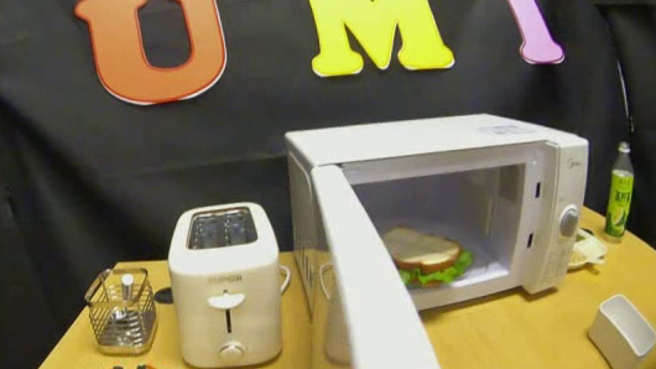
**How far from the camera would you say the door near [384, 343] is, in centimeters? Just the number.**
14.0

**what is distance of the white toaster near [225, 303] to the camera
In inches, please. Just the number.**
14.2

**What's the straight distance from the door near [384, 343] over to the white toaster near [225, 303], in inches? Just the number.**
10.3

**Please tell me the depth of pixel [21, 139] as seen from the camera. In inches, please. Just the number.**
23.5

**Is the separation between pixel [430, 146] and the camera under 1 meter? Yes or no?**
yes

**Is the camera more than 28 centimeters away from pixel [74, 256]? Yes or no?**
yes

